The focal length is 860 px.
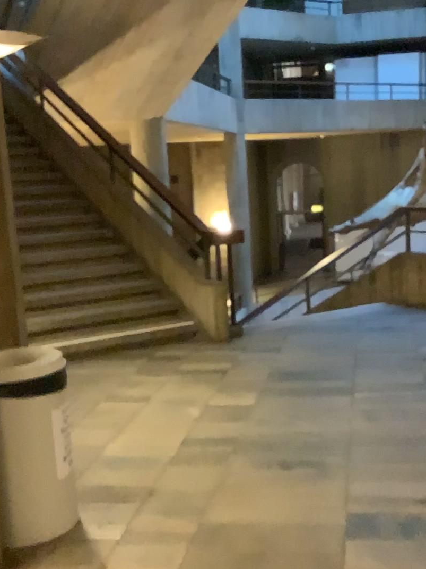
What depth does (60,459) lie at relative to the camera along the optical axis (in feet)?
11.6

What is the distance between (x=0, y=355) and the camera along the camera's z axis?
11.4 ft

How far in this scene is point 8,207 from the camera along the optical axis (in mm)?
4073

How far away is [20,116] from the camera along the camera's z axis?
15.1 ft

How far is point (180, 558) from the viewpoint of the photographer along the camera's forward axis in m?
3.20

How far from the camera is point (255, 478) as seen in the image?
13.0 feet

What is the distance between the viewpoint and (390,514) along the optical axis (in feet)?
11.3

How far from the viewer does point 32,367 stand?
11.4 feet
